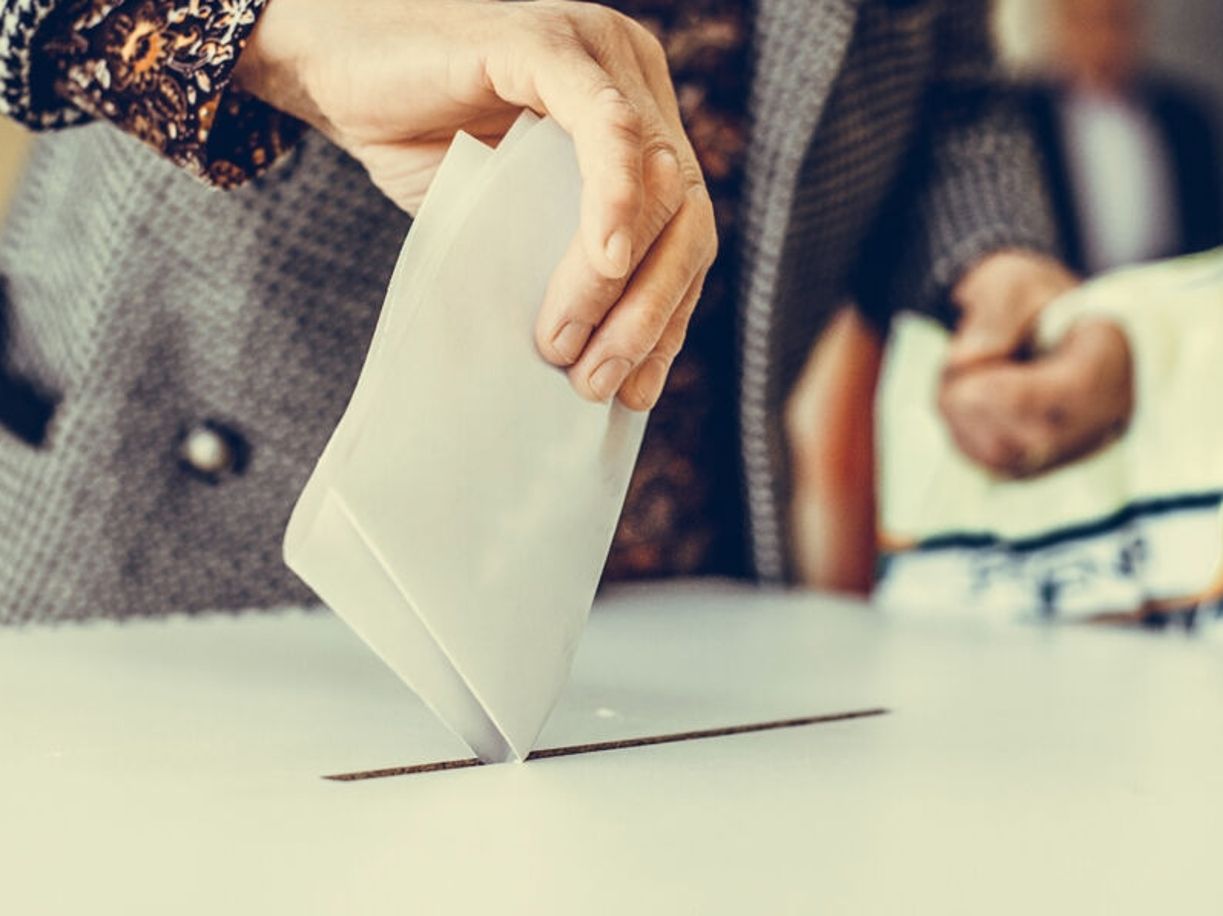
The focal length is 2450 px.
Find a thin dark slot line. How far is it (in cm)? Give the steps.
Location: (622, 744)
Edges: (324, 778), (886, 712)
Size in pixels = sqrt((886 - 324)^2 + (778 - 712)^2) = 566 px
Real size ≈ 15.6 cm
Depth = focal length * real size / size in pixels = 2450 * 15.6 / 566 = 67.5 cm
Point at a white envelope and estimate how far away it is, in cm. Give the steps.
Location: (471, 459)
Edges: (458, 732), (519, 120)
Size in pixels = sqrt((519 - 458)^2 + (732 - 120)^2) = 615 px
Real size ≈ 16.0 cm
Depth = focal length * real size / size in pixels = 2450 * 16.0 / 615 = 63.7 cm
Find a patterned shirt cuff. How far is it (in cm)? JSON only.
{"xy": [183, 32], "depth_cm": 71.8}
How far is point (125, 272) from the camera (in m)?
0.863
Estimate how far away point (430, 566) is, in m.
0.623
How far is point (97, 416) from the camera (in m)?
0.871
